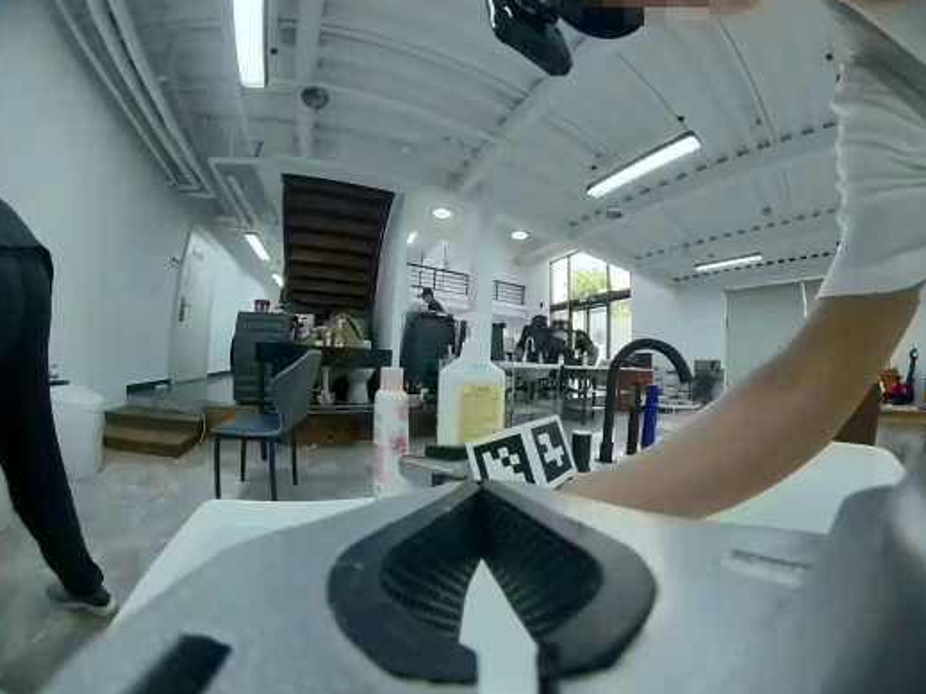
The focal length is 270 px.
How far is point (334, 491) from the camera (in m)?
1.394
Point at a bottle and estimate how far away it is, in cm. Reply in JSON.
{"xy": [470, 402], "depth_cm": 40.1}
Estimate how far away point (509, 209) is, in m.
3.170
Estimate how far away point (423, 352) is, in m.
2.874
